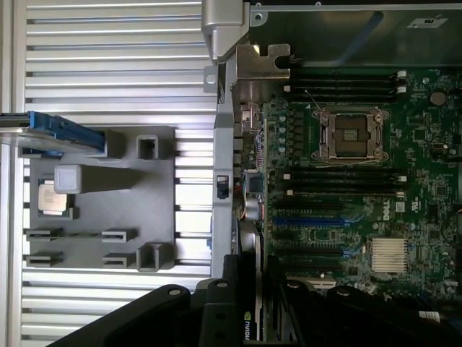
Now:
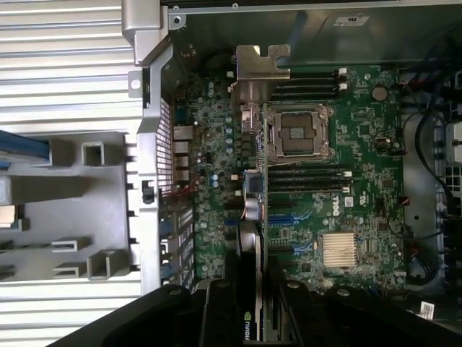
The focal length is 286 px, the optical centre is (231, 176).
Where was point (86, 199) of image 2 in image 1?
[134, 191]
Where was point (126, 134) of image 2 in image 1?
[176, 128]
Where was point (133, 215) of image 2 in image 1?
[179, 209]
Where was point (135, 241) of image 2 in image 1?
[180, 236]
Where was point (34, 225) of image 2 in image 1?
[83, 215]
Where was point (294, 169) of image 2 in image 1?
[345, 171]
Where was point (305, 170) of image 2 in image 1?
[357, 173]
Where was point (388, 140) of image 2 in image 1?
[445, 146]
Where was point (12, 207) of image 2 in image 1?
[65, 195]
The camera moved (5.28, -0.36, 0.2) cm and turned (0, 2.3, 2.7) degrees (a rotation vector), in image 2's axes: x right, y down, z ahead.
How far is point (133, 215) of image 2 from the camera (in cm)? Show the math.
Same point in image 1: (179, 209)
Lens distortion: small
With the camera's turn undone = (179, 209) rotated by (0, -2.3, -2.7) degrees = (169, 212)
Disparity in x = 169 - 133 = 36 px
Pixels from centre = 169 - 231 = -62 px
Depth = (focal length × move right - pixels from centre × move ahead) / disparity = (286 × 5.28 - (-62) × 0.2) / 36 = (1510.08 - (-12.4)) / 36 = 1522.48 / 36 = 42.3 cm
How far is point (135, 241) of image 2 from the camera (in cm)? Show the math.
Same point in image 1: (180, 236)
Lens distortion: small
With the camera's turn undone = (180, 236) rotated by (0, -2.3, -2.7) degrees = (171, 239)
Disparity in x = 171 - 135 = 36 px
Pixels from centre = 171 - 231 = -60 px
Depth = (focal length × move right - pixels from centre × move ahead) / disparity = (286 × 5.28 - (-60) × 0.2) / 36 = (1510.08 - (-12)) / 36 = 1522.08 / 36 = 42.3 cm
